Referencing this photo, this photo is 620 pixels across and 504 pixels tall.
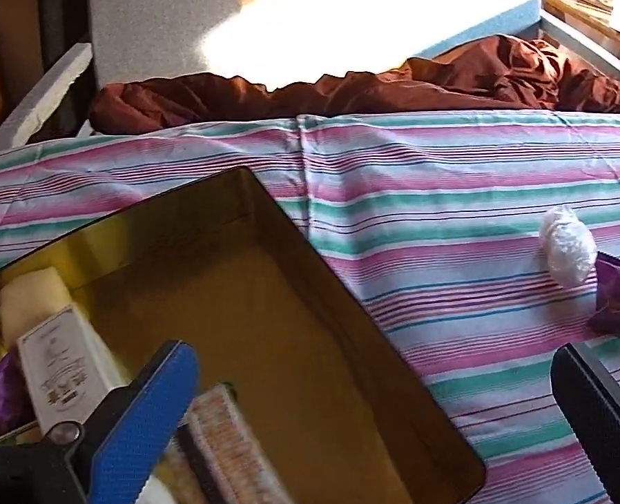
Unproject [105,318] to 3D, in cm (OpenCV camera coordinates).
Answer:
(-15.8, 5.3, 29.7)

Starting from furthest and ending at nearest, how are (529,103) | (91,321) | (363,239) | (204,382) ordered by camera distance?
(529,103) → (363,239) → (91,321) → (204,382)

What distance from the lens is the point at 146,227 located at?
0.319 m

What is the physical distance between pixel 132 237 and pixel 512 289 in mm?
297

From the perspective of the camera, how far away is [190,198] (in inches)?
12.61

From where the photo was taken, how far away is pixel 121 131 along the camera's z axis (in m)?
0.500

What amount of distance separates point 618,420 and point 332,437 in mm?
190

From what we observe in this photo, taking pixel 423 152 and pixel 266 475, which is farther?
pixel 423 152

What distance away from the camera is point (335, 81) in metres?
0.482

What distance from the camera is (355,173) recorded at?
0.398m

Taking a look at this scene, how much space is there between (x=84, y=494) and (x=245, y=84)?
565mm

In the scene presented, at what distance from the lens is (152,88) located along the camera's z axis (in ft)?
1.847

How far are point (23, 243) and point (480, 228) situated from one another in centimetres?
44.2

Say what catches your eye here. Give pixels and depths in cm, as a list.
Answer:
- white bottle (59,370): 21.1 cm
- open gold tin (349,299): 24.0 cm
- purple packet (617,295): 24.8 cm

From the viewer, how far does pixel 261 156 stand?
0.420 meters

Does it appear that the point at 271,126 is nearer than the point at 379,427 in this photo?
No

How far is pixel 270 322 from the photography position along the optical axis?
28.9 cm

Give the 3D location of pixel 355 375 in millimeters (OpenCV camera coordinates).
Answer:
(27, 78, 257)
